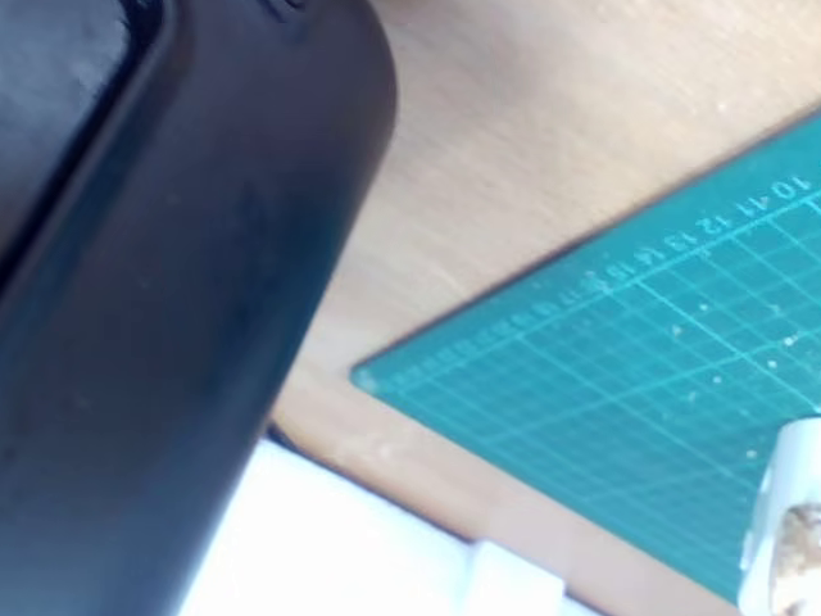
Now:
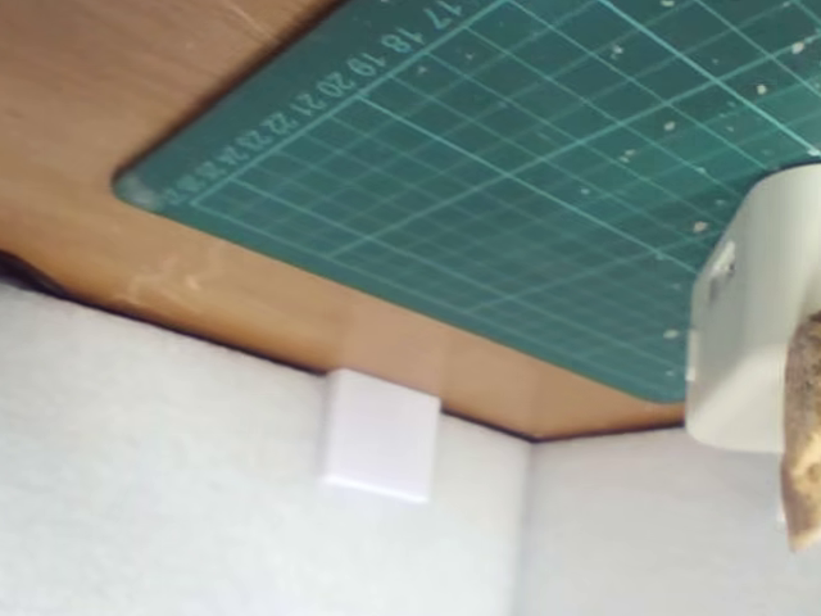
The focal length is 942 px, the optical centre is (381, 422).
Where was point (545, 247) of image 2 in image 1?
[641, 455]
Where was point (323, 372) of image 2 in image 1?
[471, 541]
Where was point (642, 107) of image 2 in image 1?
[698, 365]
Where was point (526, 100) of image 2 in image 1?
[622, 352]
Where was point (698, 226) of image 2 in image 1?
[750, 453]
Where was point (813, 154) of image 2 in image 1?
[818, 411]
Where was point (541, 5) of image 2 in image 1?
[628, 299]
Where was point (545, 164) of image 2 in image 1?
[638, 394]
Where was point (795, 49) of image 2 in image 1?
[788, 342]
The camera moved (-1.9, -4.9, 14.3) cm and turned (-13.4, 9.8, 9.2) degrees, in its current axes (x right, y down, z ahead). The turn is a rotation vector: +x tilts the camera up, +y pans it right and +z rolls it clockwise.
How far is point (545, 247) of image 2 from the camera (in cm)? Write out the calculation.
In image 1: (641, 455)
Lens distortion: small
Corrected for the turn = (641, 455) rotated by (13.4, -9.8, -9.2) degrees = (462, 206)
Disparity in x = 462 - 545 = -83 px
Pixels from centre = 462 - 381 = 81 px
Depth = (focal length · move right - pixels from centre · move ahead) / disparity = (942 · (-1.9) - 81 · 14.3) / (-83) = (-1789.8 - 1158.3) / (-83) = -2948.1 / (-83) = 35.5 cm
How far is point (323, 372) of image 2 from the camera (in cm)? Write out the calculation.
In image 1: (471, 541)
Lens distortion: small
Corrected for the turn = (471, 541) rotated by (13.4, -9.8, -9.2) degrees = (309, 317)
Disparity in y = 317 - 372 = -55 px
Pixels from centre = 317 - 422 = -105 px
Depth = (focal length · move down - pixels from centre · move ahead) / disparity = (942 · (-4.9) - (-105) · 14.3) / (-55) = (-4615.8 - (-1501.5)) / (-55) = -3114.3 / (-55) = 56.6 cm
